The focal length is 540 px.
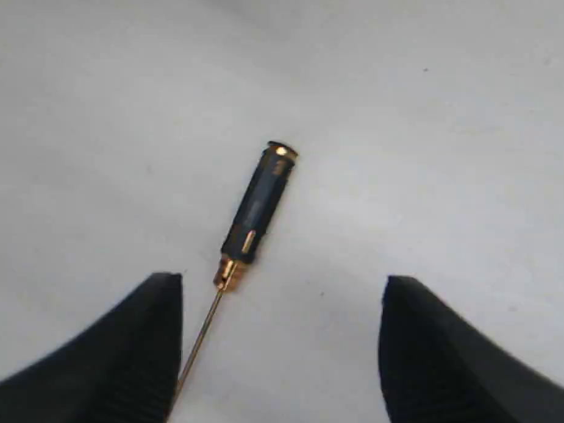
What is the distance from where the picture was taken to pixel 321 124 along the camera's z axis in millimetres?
300

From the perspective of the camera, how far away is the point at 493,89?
0.953 ft

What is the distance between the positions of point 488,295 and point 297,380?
0.108 meters

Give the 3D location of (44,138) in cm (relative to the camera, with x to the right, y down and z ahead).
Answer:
(-14.0, -4.3, 31.8)

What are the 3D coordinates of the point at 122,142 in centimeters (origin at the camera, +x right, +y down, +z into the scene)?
(-9.2, -4.0, 31.3)

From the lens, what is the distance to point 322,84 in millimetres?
301

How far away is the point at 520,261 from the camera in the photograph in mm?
284

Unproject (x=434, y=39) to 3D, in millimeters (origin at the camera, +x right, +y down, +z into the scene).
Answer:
(82, -93, 296)

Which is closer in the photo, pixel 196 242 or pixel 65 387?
pixel 65 387

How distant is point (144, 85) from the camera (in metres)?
0.314

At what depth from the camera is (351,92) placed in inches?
11.78

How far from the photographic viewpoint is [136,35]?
0.316 metres

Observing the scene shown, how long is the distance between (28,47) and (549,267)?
317 mm

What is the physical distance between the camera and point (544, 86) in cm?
28.7

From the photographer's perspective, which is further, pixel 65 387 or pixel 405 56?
pixel 405 56

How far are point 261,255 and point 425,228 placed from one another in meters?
0.089

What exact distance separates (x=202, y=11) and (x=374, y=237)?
6.36 inches

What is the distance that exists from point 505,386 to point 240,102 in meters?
0.252

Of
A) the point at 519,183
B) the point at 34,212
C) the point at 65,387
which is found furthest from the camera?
the point at 34,212

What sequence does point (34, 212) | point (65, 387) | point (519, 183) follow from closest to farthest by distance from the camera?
point (65, 387) < point (519, 183) < point (34, 212)

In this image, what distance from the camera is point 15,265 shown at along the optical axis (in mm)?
316

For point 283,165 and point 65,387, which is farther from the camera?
point 283,165

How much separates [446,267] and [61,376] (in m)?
0.243
